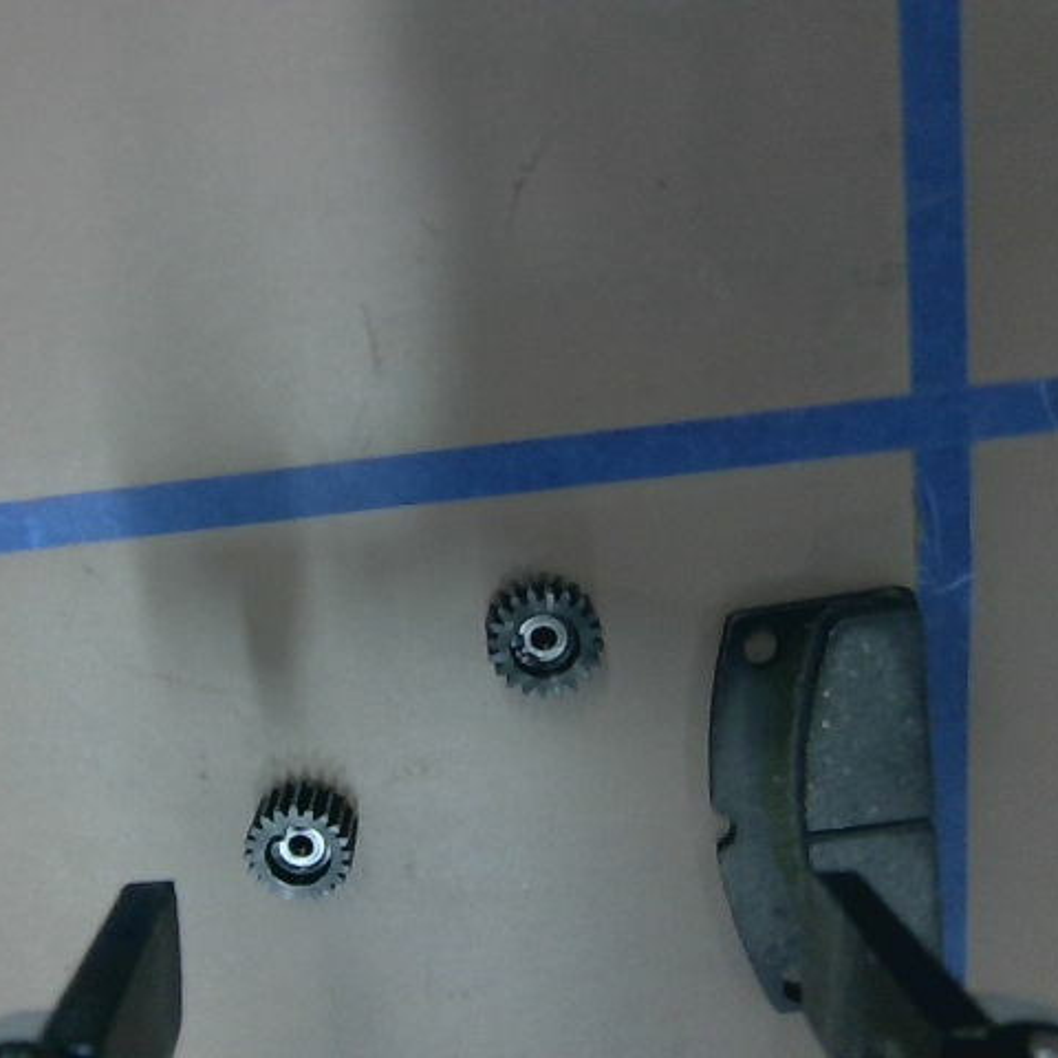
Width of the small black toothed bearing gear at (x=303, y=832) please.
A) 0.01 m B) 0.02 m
B
